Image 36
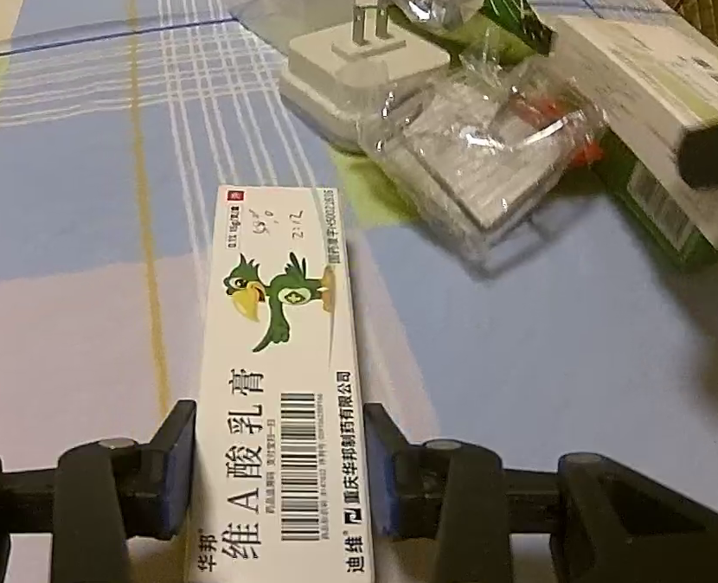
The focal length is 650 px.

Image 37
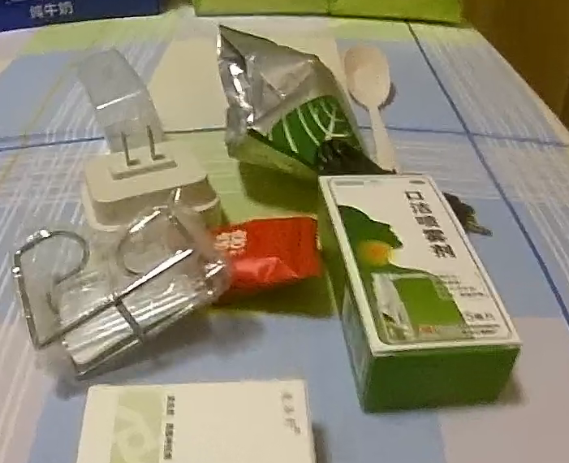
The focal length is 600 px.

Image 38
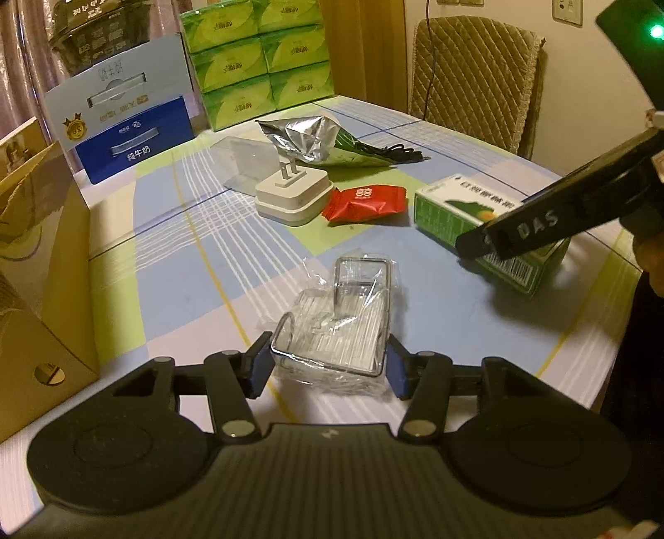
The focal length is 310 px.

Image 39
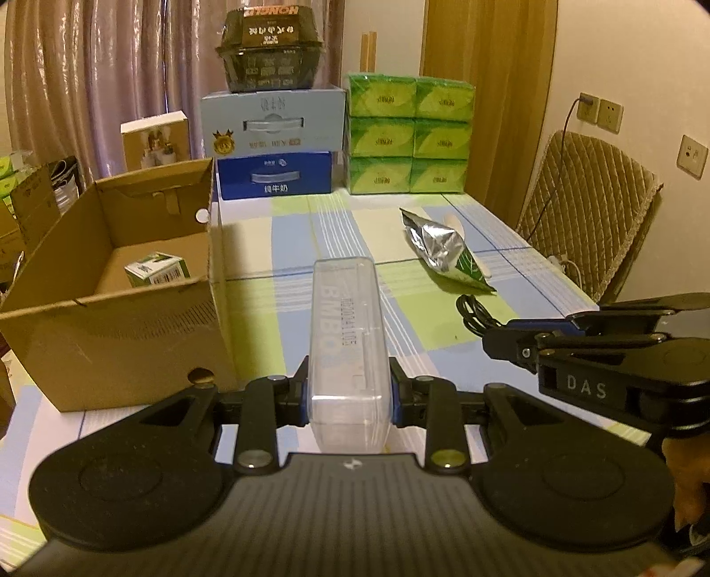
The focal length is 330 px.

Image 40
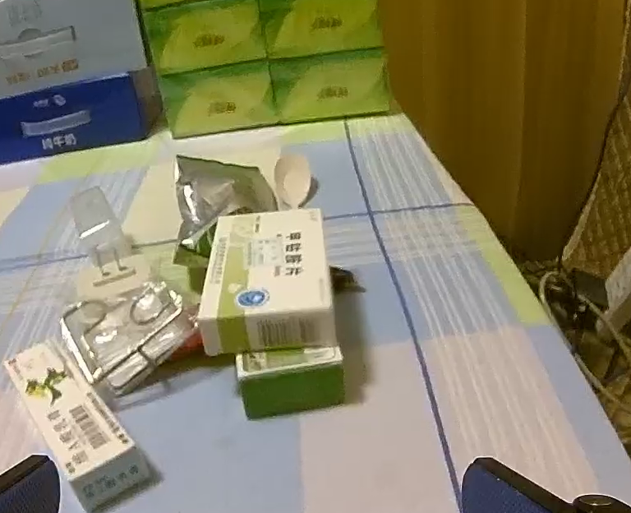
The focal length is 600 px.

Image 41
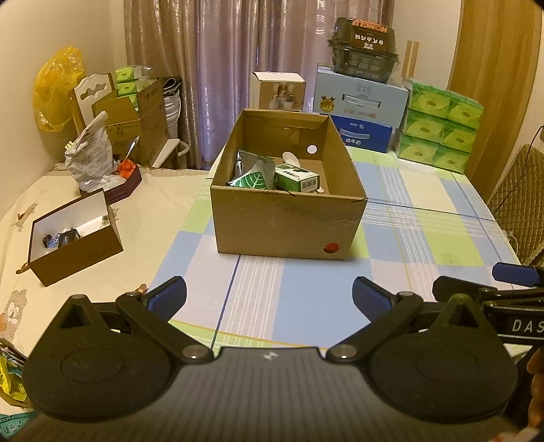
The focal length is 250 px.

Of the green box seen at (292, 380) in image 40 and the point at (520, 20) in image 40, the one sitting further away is the point at (520, 20) in image 40.
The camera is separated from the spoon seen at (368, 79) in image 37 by forty-three centimetres.
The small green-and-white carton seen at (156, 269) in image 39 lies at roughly thirty-three centimetres from the camera.
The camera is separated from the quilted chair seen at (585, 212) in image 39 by seventy-eight centimetres.
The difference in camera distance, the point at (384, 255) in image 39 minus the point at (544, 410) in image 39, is forty-two centimetres.
